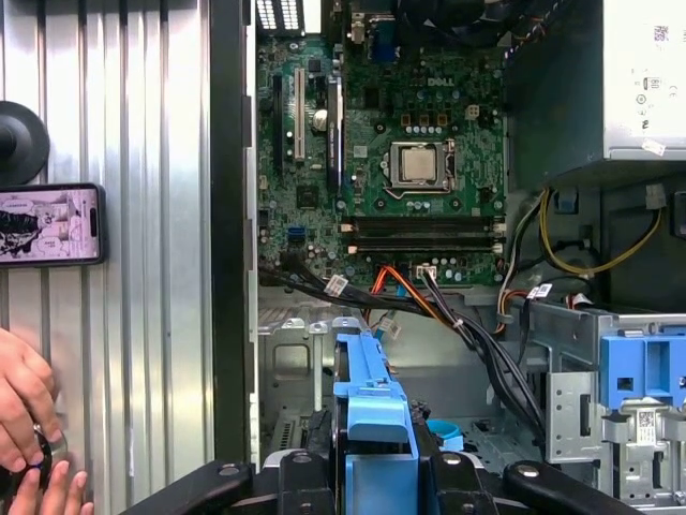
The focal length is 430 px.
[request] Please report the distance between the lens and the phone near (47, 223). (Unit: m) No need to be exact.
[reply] 0.41 metres.
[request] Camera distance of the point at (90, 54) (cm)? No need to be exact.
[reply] 42 centimetres.
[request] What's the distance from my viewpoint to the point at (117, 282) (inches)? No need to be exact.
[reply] 17 inches.
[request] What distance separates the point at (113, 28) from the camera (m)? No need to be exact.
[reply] 0.42 metres.
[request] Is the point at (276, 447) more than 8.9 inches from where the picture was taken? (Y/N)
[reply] Y.
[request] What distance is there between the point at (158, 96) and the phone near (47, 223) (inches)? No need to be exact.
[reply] 6 inches.
